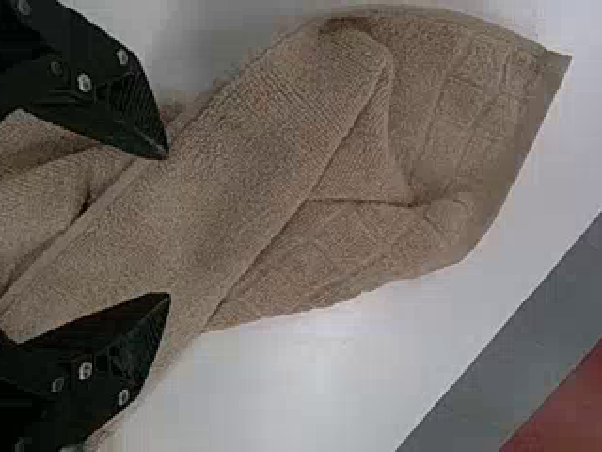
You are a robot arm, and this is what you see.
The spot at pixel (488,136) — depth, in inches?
The spot at pixel (488,136) lies at roughly 10.0 inches from the camera.

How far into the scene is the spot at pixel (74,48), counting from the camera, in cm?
The spot at pixel (74,48) lies at roughly 13.3 centimetres from the camera.

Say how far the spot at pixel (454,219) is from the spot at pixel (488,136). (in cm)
The actual distance between the spot at pixel (454,219) and the spot at pixel (488,136) is close to 6.0 centimetres.

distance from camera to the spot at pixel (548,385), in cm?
From where the picture was taken, the spot at pixel (548,385) is about 170.1 centimetres away.

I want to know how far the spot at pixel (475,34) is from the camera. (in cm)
The spot at pixel (475,34) is at a depth of 22.3 centimetres.

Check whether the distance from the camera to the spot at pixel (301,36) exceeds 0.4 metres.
nope

